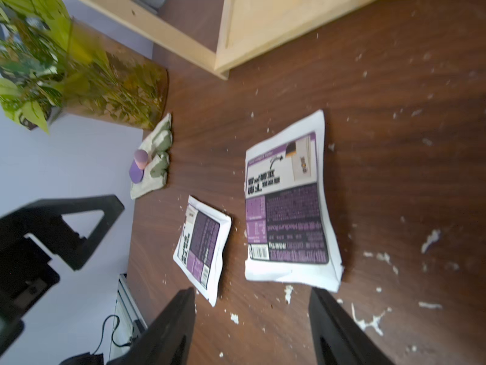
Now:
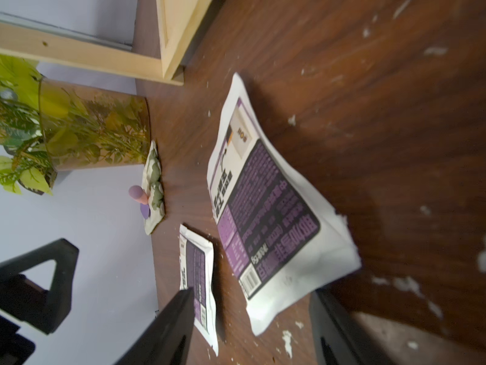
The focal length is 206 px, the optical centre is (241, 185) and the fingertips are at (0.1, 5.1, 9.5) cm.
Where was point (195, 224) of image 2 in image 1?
[208, 199]
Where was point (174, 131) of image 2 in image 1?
[203, 114]
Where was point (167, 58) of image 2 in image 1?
[226, 57]
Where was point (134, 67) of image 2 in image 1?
[188, 50]
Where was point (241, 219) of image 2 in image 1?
[272, 215]
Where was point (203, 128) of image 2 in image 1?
[242, 123]
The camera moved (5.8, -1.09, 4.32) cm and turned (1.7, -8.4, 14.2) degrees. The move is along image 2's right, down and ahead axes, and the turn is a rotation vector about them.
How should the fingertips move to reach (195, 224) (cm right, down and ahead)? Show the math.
In image 1: (208, 199)
Lens distortion: small
Corrected for the turn = (208, 199) rotated by (-1.7, 8.4, -14.2) degrees = (243, 209)
Disparity in x = 243 - 195 = 48 px
Pixels from centre = 243 - 241 = 2 px
Depth = (focal length × move right - pixels from centre × move ahead) / disparity = (206 × 5.8 - 2 × 4.32) / 48 = (1194.8 - 8.64) / 48 = 1186.16 / 48 = 24.7 cm
Right of the camera ≈ -5.4 cm
Down from the camera ≈ 4.4 cm
Offset = (right, down, depth) - fingertips = (-5.4, 4.4, 24.7) - (0.1, 5.1, 9.5) = (-5.5, -0.7, 15.2) cm
Between the fingers? no
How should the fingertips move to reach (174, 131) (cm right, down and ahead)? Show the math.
In image 1: (203, 114)
Lens distortion: small
Corrected for the turn = (203, 114) rotated by (-1.7, 8.4, -14.2) degrees = (219, 130)
Disparity in x = 219 - 174 = 45 px
Pixels from centre = 219 - 241 = -22 px
Depth = (focal length × move right - pixels from centre × move ahead) / disparity = (206 × 5.8 - (-22) × 4.32) / 45 = (1194.8 - (-95.04)) / 45 = 1289.84 / 45 = 28.7 cm
Right of the camera ≈ -9.3 cm
Down from the camera ≈ -7.1 cm
Offset = (right, down, depth) - fingertips = (-9.3, -7.1, 28.7) - (0.1, 5.1, 9.5) = (-9.4, -12.2, 19.2) cm
Between the fingers? no
